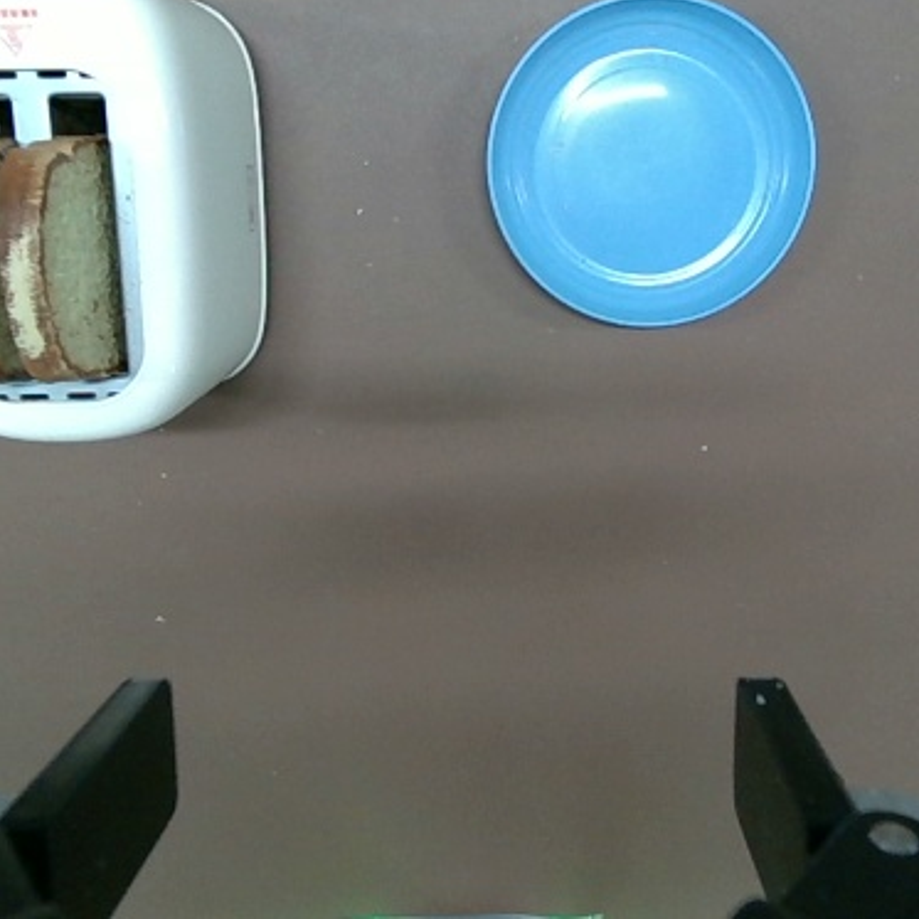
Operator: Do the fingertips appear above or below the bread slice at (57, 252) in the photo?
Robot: Below
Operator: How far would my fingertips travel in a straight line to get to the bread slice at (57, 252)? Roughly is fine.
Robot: About 12 in
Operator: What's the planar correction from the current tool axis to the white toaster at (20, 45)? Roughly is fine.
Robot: 8 in left; 7 in up
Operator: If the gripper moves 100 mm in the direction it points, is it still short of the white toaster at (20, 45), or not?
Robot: Yes
